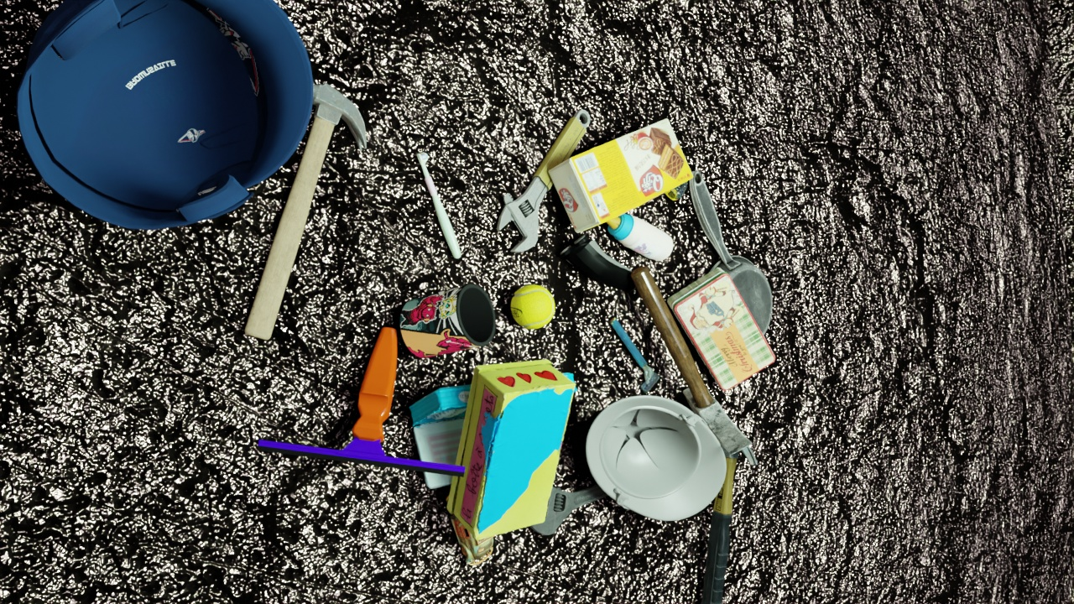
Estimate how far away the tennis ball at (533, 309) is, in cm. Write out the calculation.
Edges: (510, 306), (555, 306)
Physical span parallel to the image plane: about 6.7 cm
Span in the image = 555 - 510 = 45 px
Focal length: about 770 px
Distance = focal length * physical span / span in the image = 770 * 6.7 / 45 = 114.6 cm
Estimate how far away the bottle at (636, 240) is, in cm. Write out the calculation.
Edges: (608, 222), (669, 256)
Physical span parallel to the image plane: about 11.6 cm
Span in the image = sqrt((669 - 608)^2 + (256 - 222)^2) = 70 px
Distance = focal length * physical span / span in the image = 770 * 11.6 / 70 = 127.6 cm
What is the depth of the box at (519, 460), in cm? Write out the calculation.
Edges: (529, 361), (488, 538)
Physical span parallel to the image plane: about 23.9 cm
Span in the image = sqrt((529 - 488)^2 + (538 - 361)^2) = 182 px
Distance = focal length * physical span / span in the image = 770 * 23.9 / 182 = 101.1 cm
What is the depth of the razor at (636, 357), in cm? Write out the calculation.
Edges: (615, 319), (649, 392)
Physical span parallel to the image plane: about 13.4 cm
Span in the image = sqrt((649 - 615)^2 + (392 - 319)^2) = 81 px
Distance = focal length * physical span / span in the image = 770 * 13.4 / 81 = 127.4 cm
